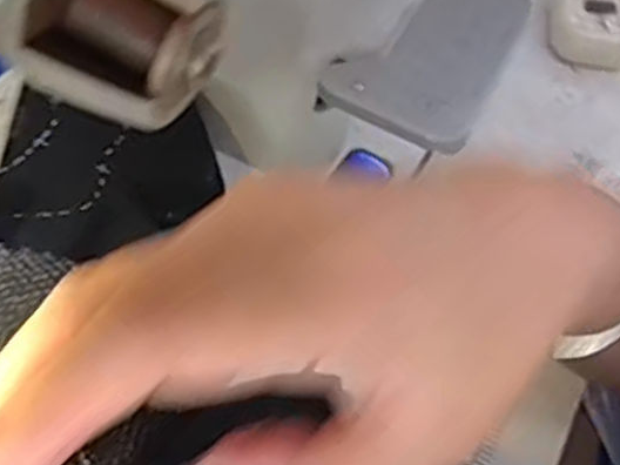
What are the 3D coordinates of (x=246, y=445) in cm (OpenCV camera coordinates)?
(-1.4, 4.6, 19.1)

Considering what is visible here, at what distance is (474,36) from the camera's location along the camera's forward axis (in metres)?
0.422

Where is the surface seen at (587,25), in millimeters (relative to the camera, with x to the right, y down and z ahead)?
(163, -122, 541)

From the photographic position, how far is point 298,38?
1.302 ft

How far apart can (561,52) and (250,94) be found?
0.710 feet

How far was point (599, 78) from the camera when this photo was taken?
0.536 meters

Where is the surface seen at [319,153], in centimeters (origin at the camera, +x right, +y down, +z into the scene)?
(0.4, -4.1, 46.6)

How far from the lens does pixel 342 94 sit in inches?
15.51

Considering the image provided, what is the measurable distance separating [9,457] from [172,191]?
247 millimetres

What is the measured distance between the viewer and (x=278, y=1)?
0.384m

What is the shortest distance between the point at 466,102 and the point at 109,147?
15.9 cm

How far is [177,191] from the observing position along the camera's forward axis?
400mm

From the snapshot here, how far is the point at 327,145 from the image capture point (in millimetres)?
462

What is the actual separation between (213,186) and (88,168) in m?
0.059

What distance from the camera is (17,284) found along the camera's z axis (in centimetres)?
21.9

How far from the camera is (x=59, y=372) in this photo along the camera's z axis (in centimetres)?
16.2
